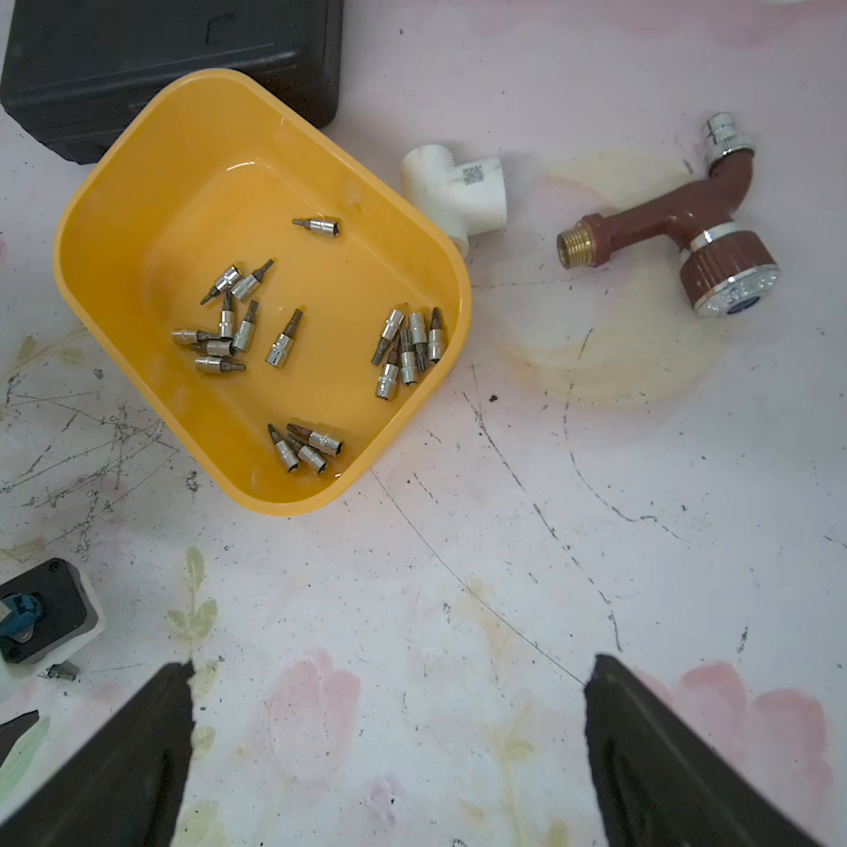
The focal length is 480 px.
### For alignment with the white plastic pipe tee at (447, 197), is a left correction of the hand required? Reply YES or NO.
NO.

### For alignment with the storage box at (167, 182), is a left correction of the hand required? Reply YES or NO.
YES.

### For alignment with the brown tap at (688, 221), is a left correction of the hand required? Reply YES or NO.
NO.

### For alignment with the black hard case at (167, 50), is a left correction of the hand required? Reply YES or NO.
YES.

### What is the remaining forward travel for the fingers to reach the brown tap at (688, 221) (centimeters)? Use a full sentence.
Along where the gripper points, the separation between its tips and the brown tap at (688, 221) is 20.7 centimeters.

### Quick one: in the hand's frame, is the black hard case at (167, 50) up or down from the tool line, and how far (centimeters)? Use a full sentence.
The up/down move of the end effector in its own frame that lines it up with the black hard case at (167, 50) is 14.5 centimeters up.

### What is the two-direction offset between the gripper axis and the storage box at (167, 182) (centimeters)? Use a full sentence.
The sideways and vertical offset from the gripper's axis to the storage box at (167, 182) is 15.0 centimeters left and 7.5 centimeters up.

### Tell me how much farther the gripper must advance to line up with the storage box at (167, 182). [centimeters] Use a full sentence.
Depth-wise, along the approach, the storage box at (167, 182) lies in front of the fingers by 29.0 centimeters.

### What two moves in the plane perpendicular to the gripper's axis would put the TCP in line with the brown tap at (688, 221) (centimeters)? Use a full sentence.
The sideways and vertical offset from the gripper's axis to the brown tap at (688, 221) is 16.0 centimeters right and 6.0 centimeters up.

